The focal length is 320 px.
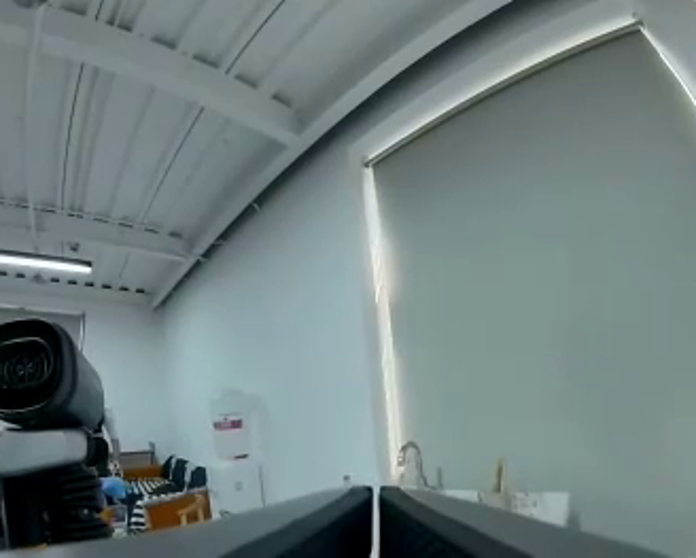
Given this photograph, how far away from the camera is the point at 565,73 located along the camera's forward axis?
4.030 ft

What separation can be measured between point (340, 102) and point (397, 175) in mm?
522

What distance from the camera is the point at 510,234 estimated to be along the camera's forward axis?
1.29 m

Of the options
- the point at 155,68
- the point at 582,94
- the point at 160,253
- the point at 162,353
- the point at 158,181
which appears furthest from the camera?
the point at 162,353

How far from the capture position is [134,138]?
6.421ft

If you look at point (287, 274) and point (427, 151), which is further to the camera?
point (287, 274)

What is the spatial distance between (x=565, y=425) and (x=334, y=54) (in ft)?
6.94

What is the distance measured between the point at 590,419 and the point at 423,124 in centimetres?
165.7

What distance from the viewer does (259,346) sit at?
2.22 metres

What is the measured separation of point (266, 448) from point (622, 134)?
2.62 m

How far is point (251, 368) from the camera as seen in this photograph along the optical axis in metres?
2.25

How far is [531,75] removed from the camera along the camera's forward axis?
1.35m

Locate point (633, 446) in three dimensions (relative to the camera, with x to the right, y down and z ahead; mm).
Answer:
(985, 554, 768)

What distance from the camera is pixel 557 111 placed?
1.23 m

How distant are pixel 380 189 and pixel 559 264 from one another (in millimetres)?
1096

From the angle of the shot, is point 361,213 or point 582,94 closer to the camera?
point 582,94

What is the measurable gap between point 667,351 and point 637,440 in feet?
1.08

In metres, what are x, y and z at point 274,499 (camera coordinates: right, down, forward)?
(-0.518, 1.458, 1.833)

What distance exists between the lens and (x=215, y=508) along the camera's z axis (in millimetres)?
1805

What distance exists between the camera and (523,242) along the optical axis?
4.068 feet

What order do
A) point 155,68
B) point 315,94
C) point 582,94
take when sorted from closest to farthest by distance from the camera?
1. point 582,94
2. point 155,68
3. point 315,94

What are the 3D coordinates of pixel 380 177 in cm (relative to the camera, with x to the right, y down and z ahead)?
(19.2, -61.7, 191.3)

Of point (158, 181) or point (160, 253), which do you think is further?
point (160, 253)
